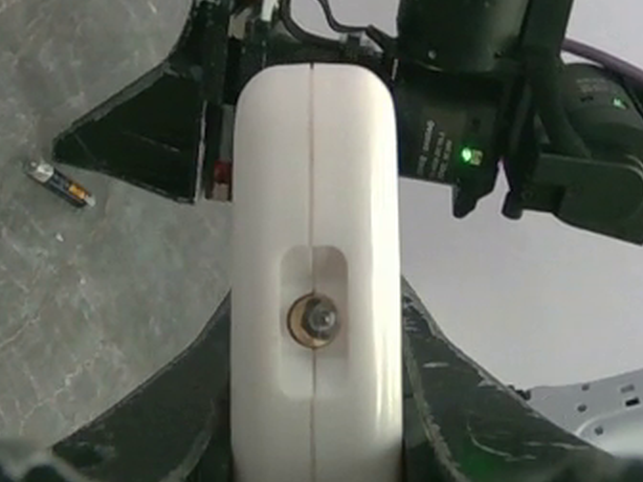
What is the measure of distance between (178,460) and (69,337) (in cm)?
32.5

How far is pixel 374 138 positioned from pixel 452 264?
2.432 feet

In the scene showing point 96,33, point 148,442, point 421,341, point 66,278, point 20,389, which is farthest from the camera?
point 96,33

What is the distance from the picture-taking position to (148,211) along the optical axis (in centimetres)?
49.2

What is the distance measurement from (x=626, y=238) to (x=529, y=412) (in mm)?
319

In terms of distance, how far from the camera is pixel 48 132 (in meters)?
0.422

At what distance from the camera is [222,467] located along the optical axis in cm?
8.6

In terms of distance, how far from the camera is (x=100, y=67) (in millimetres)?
499

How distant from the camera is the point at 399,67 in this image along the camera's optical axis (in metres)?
0.366

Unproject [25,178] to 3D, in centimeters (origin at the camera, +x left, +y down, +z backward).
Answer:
(14.0, -3.0, -39.1)

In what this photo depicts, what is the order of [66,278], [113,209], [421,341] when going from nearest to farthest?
[421,341]
[66,278]
[113,209]

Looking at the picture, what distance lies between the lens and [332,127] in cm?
9.0

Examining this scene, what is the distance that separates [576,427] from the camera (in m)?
0.500

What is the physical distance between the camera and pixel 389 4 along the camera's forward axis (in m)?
0.752

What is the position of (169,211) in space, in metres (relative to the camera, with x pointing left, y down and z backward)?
(0.095, -0.019, -0.517)

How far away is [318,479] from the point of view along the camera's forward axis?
0.286ft

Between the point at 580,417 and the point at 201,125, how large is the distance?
0.957 ft

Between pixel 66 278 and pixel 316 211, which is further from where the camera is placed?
pixel 66 278

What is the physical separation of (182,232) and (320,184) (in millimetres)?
441

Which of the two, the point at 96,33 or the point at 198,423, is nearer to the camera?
the point at 198,423

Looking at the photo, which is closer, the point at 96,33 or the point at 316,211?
the point at 316,211

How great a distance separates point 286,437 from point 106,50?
46.4 cm

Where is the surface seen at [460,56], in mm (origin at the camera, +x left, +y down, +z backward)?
(-59, -78, -345)
